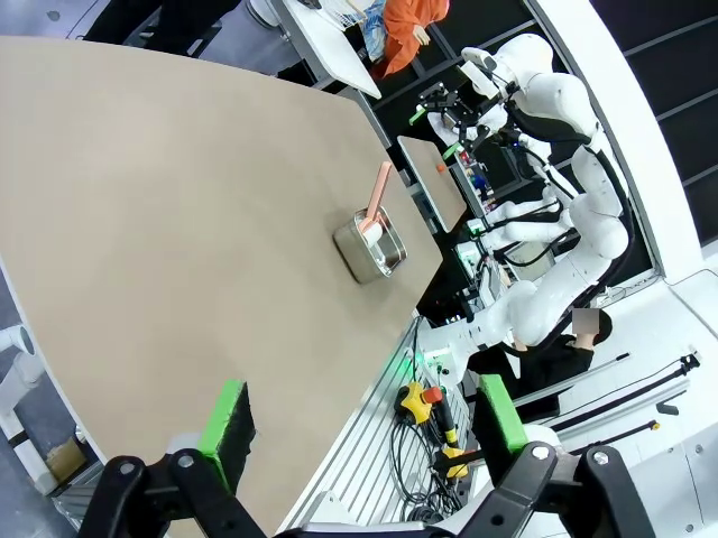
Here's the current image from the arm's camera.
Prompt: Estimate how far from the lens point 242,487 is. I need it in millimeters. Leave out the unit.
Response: 341

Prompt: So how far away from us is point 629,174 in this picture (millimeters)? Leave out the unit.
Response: 3906

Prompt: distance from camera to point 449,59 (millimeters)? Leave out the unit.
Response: 4173

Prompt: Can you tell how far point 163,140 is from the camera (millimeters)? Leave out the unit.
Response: 438

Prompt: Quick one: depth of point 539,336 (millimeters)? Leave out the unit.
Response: 1017

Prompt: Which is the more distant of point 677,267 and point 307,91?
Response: point 677,267

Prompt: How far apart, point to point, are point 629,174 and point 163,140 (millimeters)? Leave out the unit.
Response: 4965

